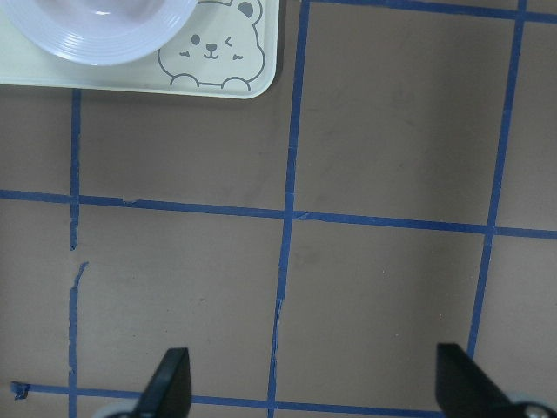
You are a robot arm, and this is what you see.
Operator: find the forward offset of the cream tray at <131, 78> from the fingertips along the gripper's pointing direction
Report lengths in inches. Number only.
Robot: 11.7
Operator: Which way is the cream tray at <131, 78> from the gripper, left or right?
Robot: left
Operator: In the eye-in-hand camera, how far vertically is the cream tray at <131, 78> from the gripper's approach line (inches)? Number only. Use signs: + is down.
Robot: -6.9
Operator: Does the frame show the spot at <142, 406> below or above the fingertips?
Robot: below
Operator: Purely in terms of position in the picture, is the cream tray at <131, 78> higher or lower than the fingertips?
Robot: higher
